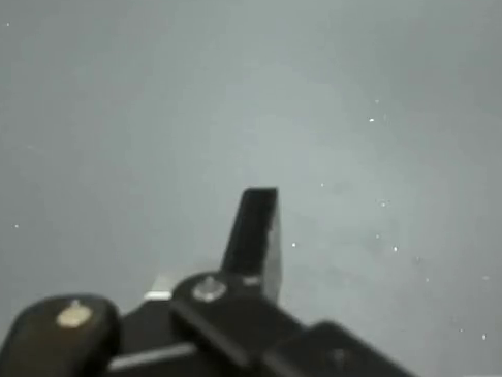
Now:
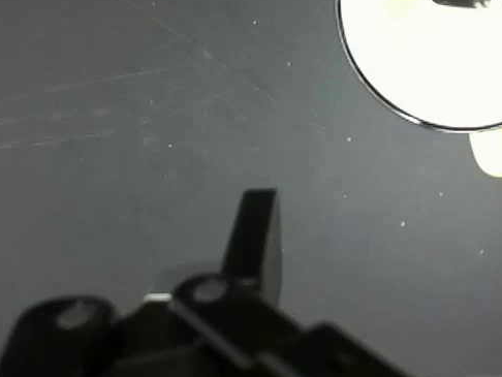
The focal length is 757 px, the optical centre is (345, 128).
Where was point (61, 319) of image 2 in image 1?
on the gripper
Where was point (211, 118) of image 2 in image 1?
hidden
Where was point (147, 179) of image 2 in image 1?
out of view
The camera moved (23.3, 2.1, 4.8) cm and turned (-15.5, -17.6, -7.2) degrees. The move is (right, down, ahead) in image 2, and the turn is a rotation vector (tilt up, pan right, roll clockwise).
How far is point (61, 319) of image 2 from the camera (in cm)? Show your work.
Match in image 1: it moves with the camera, so can't triangulate
Estimated depth ≈ 10.4 cm
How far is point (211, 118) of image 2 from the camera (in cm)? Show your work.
Match in image 1: hidden, so can't triangulate
Estimated depth ≈ 46.1 cm
